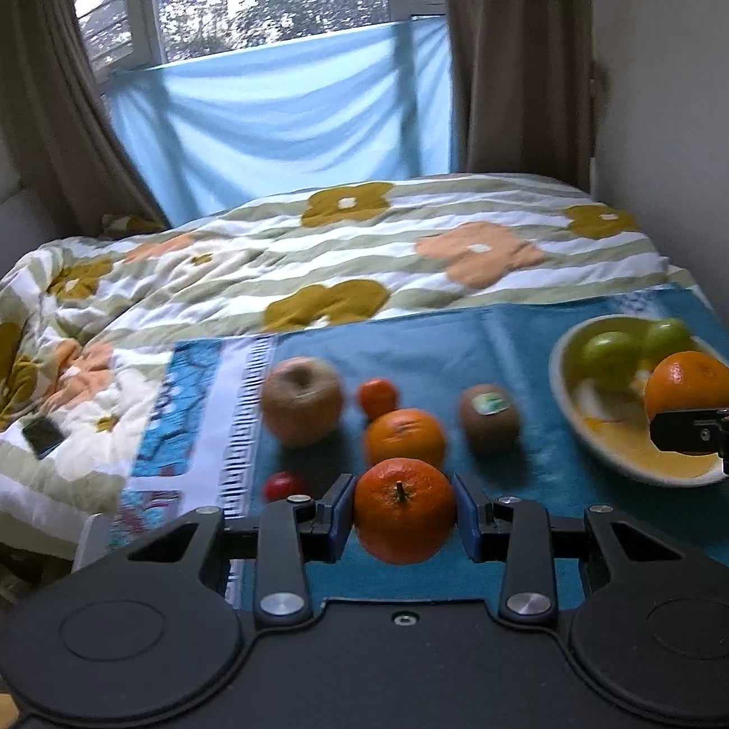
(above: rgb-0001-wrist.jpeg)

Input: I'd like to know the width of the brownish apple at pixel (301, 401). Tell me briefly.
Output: 6.5 cm
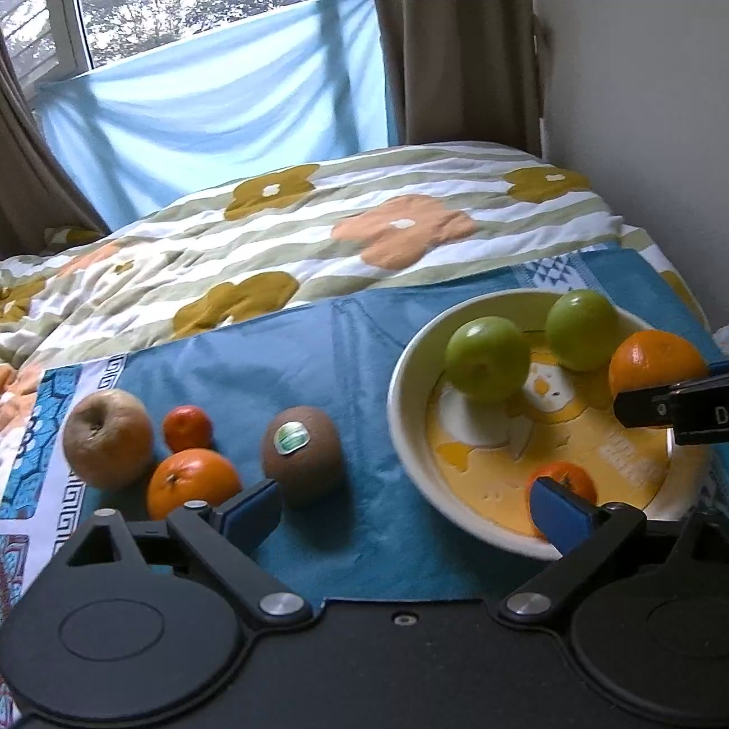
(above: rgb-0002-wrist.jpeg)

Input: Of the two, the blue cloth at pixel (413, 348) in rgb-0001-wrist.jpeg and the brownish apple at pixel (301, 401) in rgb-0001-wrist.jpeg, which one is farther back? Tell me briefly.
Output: The blue cloth.
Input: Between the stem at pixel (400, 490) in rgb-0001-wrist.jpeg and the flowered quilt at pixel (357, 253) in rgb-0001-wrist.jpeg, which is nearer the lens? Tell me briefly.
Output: The stem.
